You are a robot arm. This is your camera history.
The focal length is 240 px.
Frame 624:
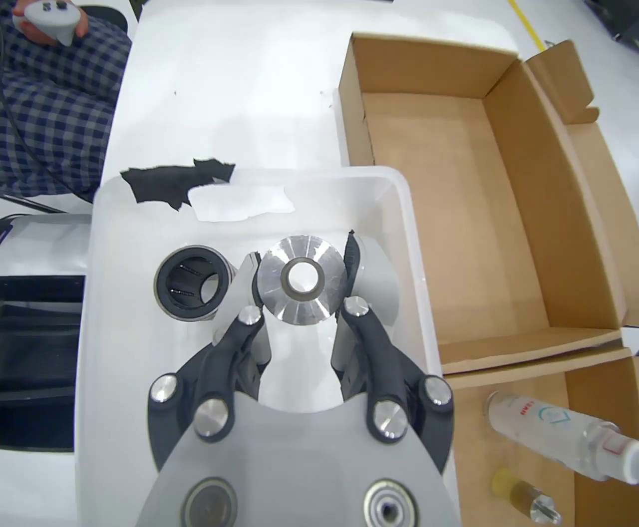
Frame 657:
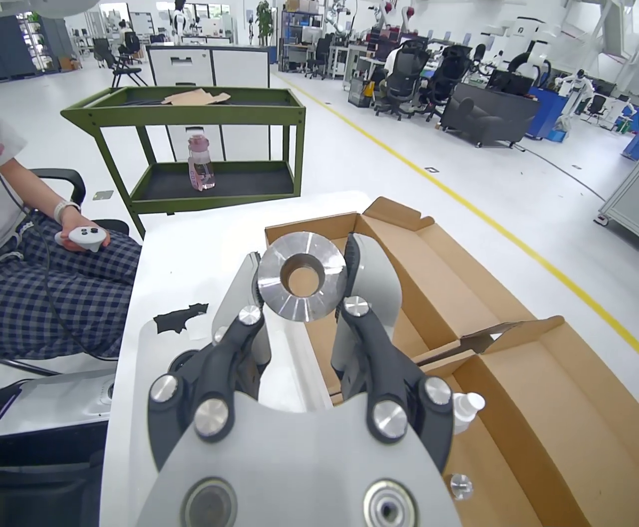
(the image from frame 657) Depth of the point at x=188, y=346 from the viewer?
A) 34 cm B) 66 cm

A) 34 cm

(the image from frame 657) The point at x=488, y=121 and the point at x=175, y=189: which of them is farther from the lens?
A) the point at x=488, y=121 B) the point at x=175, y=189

A) the point at x=488, y=121

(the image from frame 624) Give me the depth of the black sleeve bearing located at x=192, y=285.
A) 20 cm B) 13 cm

A) 20 cm

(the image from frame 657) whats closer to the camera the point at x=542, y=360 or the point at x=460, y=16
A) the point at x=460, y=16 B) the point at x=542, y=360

B) the point at x=542, y=360

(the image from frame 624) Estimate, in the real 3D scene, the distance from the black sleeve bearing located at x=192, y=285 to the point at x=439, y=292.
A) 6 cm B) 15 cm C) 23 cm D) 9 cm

C) 23 cm

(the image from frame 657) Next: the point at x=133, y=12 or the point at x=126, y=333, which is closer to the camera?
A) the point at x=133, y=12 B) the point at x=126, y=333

B) the point at x=126, y=333

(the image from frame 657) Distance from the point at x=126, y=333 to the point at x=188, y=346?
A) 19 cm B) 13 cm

B) 13 cm

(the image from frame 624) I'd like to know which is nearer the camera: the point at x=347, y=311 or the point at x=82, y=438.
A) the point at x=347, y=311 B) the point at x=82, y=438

A) the point at x=347, y=311

